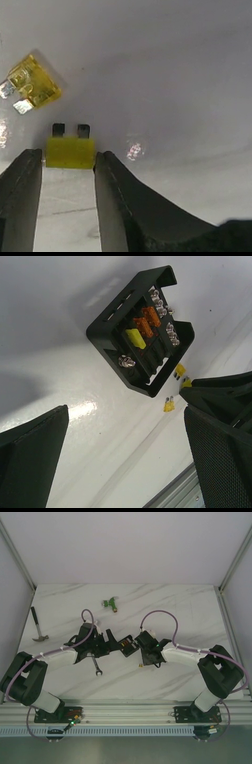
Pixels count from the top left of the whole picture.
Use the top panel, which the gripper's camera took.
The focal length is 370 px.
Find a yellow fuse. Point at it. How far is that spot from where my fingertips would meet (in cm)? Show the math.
Where the fingertips would meet: pixel (60, 158), depth ~ 14.9 cm
Yellow fuse: pixel (70, 147), depth ~ 14.7 cm
Forward = object depth - fingertip depth = 14.7 - 14.9 = -0.2 cm
Right of the fingertips ~ 0.4 cm
Down from the fingertips ~ -0.5 cm
Straight-line distance = sqrt(forward**2 + right**2 + down**2) = sqrt((-0.2)**2 + 0.4**2 + (-0.5)**2) = 0.7 cm
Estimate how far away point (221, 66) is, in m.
0.137
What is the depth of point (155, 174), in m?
0.156
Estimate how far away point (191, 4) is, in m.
0.127
